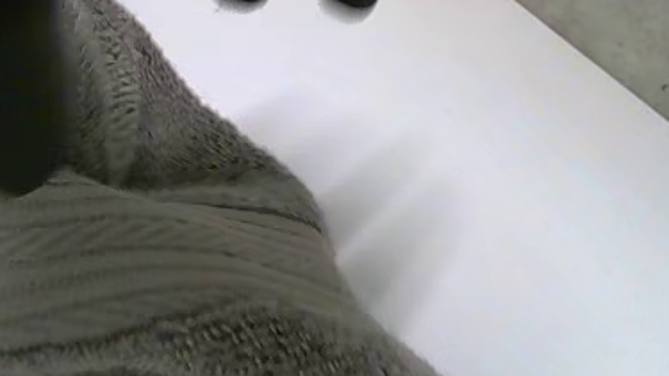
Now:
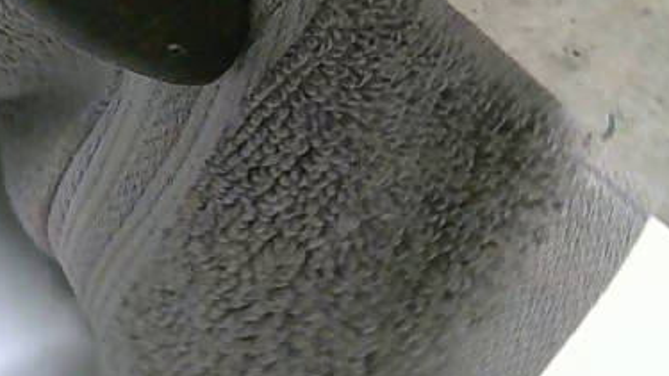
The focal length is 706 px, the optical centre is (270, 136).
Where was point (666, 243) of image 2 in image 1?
[608, 97]
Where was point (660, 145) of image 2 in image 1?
out of view
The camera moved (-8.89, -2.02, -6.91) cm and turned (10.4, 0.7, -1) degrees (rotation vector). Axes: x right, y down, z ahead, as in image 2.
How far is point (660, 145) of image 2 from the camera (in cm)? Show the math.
Match in image 1: out of view, so can't triangulate
Estimated depth ≈ 61.9 cm
